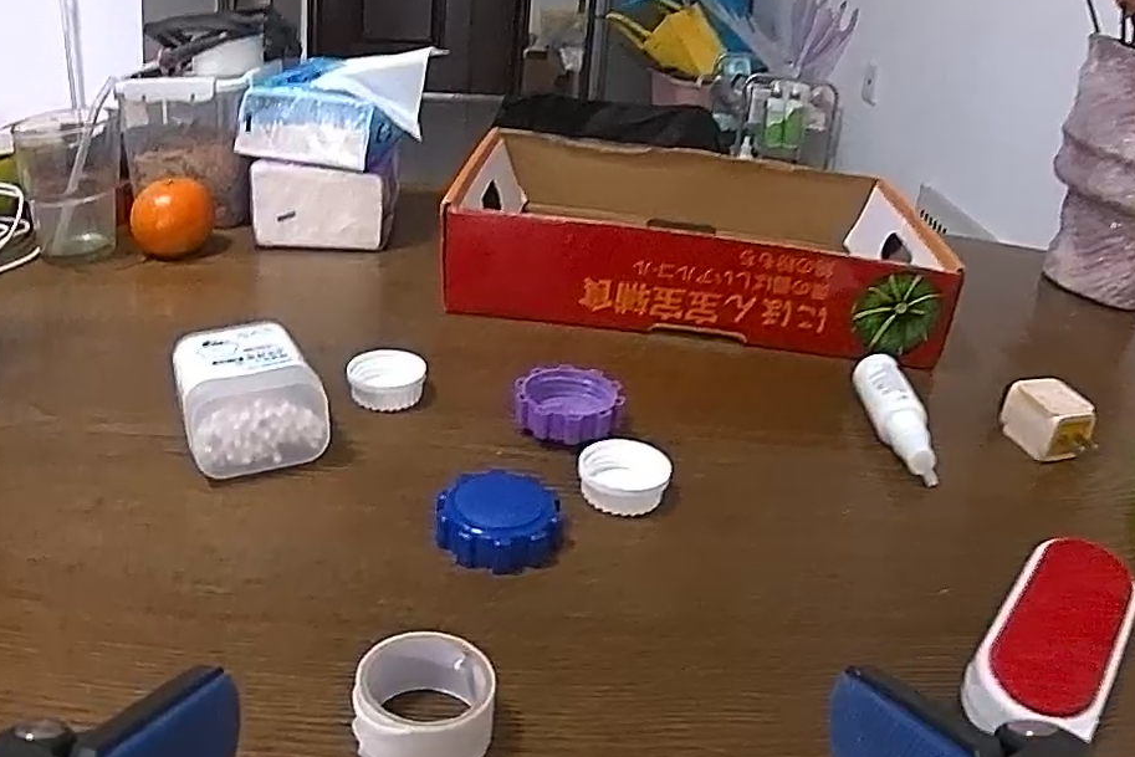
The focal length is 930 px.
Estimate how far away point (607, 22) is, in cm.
290.9
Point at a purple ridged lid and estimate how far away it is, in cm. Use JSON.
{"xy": [568, 399], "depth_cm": 47.7}
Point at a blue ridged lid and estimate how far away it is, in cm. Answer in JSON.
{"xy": [497, 517], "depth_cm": 37.8}
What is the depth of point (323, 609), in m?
0.349
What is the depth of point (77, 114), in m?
0.633
